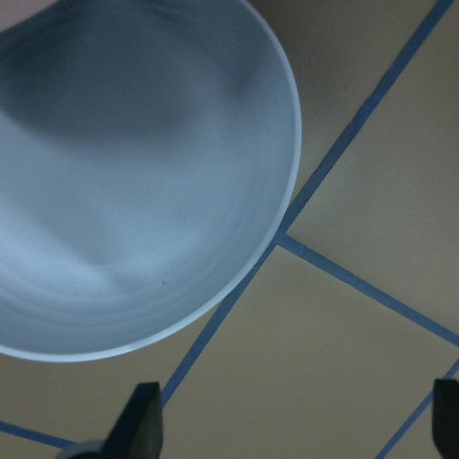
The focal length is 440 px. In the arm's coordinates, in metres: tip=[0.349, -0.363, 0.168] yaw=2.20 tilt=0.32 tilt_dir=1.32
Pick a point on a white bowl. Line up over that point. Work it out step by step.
White bowl: pixel (126, 134)
Where the gripper would land: (226, 228)
Error right in the picture ≈ -0.058 m
Error up in the picture ≈ 0.076 m
Picture right, in the arm's axes = (cos(yaw), sin(yaw)) = (cos(2.20), sin(2.20)) = (-0.589, 0.808)
Picture up, in the arm's axes = (-sin(yaw), cos(yaw)) = (-0.808, -0.589)
Move = error right × picture right + error up × picture up = -0.058 × (-0.589, 0.808) + 0.076 × (-0.808, -0.589) = (-0.027, -0.092) m
Target = tip + move = (0.349, -0.363) + (-0.027, -0.092) = (0.322, -0.455) m
Length of the move = √((-0.027)² + (-0.092)²) = 0.096 m
Already lined up (within 0.02 m)? 0.096 ≥ 0.02, so no
